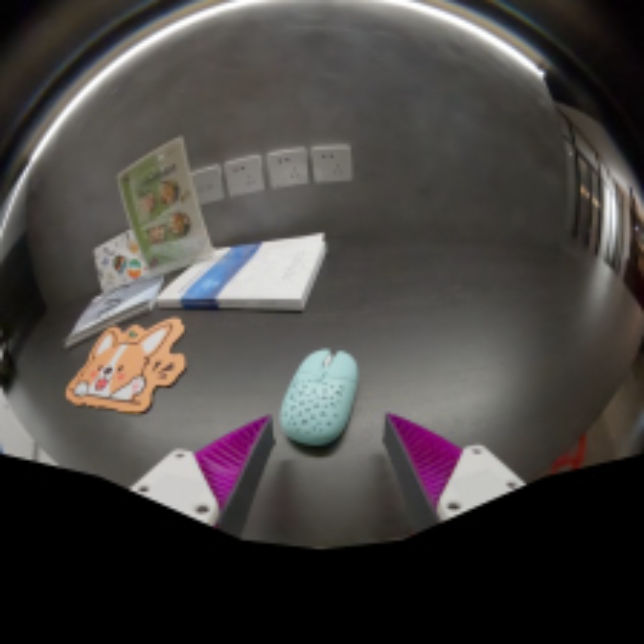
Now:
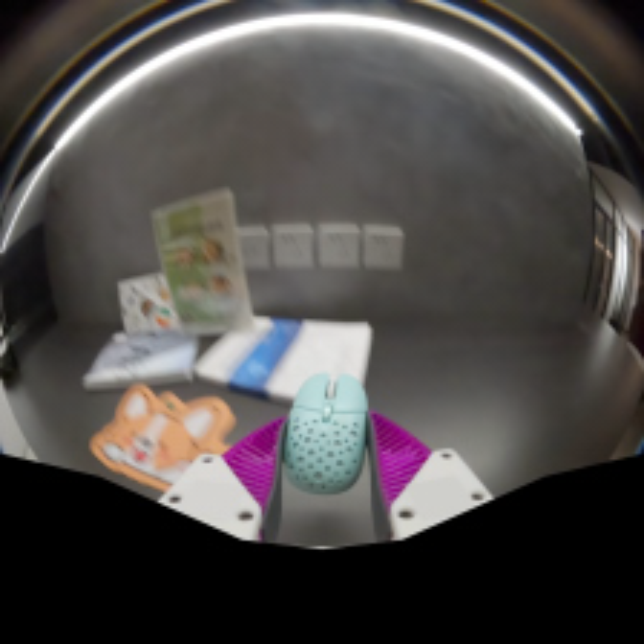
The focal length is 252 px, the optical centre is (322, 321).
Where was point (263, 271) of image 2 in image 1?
[218, 202]
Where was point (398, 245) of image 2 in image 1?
[346, 159]
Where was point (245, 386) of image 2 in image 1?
[197, 299]
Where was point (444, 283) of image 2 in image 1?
[402, 192]
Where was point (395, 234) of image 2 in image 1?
[342, 148]
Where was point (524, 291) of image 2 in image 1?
[495, 203]
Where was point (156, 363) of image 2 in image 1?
[125, 305]
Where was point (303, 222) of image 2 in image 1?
[253, 153]
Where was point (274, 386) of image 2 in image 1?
[225, 295]
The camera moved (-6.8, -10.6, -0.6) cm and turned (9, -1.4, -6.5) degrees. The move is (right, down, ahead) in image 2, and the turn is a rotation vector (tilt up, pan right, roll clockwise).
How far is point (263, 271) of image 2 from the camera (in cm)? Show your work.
In image 1: (218, 202)
Lens distortion: too large to triangulate
Estimated depth: about 58.0 cm
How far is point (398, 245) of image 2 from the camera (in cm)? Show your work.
In image 1: (346, 159)
Lens distortion: too large to triangulate
Estimated depth: about 54.0 cm
